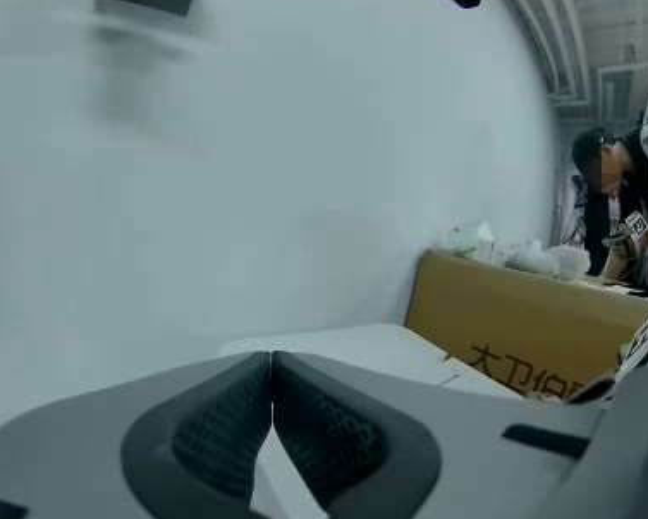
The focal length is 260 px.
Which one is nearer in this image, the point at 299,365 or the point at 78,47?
the point at 299,365

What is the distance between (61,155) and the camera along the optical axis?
237 millimetres

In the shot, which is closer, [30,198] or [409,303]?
[30,198]

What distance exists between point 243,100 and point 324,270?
0.388m

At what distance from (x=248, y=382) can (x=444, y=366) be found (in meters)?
0.437

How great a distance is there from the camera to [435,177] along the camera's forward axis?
30.73 inches

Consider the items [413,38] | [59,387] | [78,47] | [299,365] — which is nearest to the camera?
[299,365]

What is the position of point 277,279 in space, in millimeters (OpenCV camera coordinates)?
(-92, 41, 518)

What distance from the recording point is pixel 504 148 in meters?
1.134

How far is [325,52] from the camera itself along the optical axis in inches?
18.00

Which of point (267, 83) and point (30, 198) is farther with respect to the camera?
point (267, 83)

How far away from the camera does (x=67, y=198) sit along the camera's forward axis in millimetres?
260

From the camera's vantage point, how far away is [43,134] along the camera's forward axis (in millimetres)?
212

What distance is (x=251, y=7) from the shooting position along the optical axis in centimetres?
34.1

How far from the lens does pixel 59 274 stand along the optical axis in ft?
0.895

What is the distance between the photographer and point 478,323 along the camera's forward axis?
65.3cm

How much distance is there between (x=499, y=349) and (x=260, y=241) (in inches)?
24.73

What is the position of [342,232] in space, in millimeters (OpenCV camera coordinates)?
(44, -60, 593)

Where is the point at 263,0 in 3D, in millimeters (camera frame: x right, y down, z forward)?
(-93, -498, 349)

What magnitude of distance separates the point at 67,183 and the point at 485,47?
1.588m

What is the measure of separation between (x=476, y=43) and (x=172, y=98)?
126.6cm

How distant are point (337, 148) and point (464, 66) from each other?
76.9 cm

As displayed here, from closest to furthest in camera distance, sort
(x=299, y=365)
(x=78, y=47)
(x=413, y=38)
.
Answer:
(x=299, y=365) → (x=78, y=47) → (x=413, y=38)
